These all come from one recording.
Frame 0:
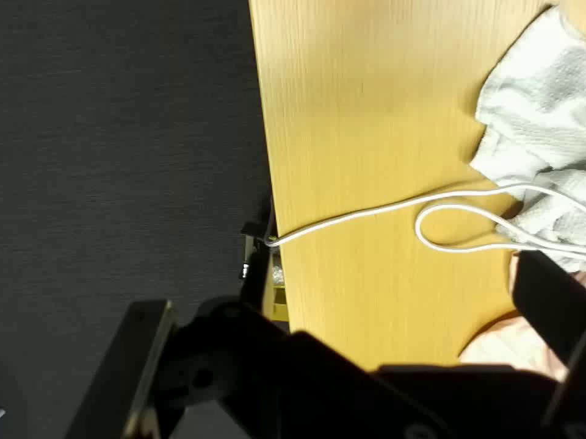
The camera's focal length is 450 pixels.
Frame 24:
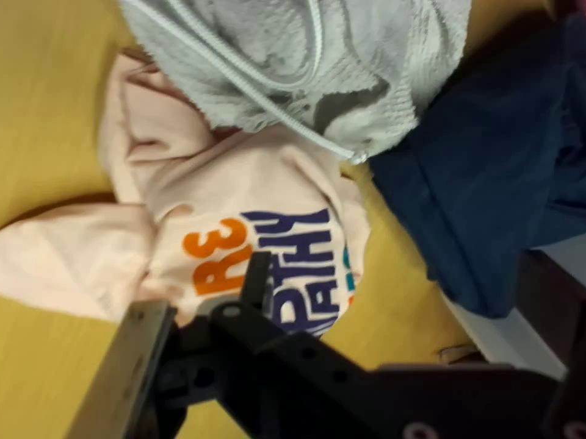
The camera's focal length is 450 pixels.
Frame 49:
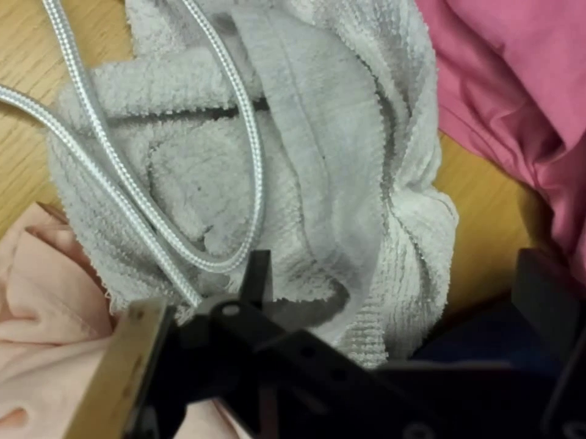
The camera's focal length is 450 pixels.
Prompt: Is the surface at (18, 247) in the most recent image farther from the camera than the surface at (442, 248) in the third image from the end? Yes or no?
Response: no

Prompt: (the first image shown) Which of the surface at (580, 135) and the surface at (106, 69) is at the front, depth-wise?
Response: the surface at (580, 135)

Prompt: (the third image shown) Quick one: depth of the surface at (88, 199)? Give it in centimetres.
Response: 18.6 cm

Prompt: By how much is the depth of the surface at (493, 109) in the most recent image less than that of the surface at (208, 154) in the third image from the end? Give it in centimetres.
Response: 103.5 cm

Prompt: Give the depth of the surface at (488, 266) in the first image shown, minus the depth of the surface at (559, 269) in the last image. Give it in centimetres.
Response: 40.2 cm

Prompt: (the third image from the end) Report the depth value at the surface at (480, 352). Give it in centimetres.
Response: 59.1 cm

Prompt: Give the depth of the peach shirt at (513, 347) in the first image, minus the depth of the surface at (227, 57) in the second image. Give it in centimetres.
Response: 34.4 cm

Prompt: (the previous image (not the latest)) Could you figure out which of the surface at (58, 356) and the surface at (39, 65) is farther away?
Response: the surface at (58, 356)

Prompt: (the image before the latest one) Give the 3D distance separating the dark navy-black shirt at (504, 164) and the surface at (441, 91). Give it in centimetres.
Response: 7.6 cm

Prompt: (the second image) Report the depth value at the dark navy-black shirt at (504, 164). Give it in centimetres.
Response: 28.8 cm

